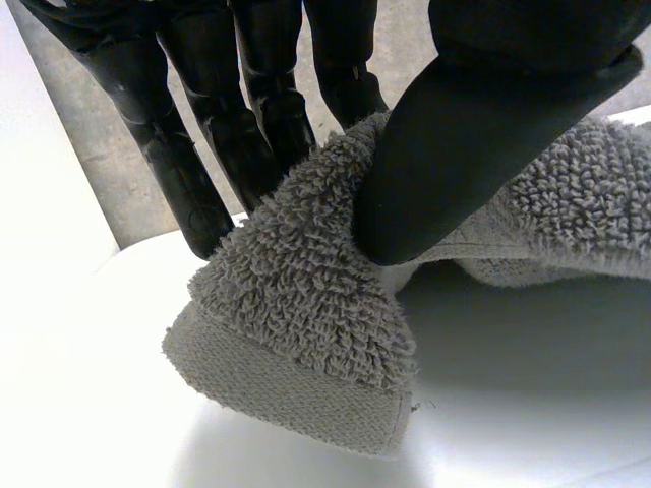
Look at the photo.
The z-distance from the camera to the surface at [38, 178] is 48.2 cm.
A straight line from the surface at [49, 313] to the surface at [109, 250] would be 19.1 cm long.
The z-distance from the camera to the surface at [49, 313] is 40.4 cm.
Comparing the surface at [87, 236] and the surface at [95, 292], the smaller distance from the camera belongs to the surface at [95, 292].
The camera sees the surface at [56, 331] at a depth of 35.9 cm.
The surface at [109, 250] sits 58.0 cm from the camera.
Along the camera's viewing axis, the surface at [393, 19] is 60.0 cm out.
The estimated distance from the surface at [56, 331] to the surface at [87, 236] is 21.7 cm.
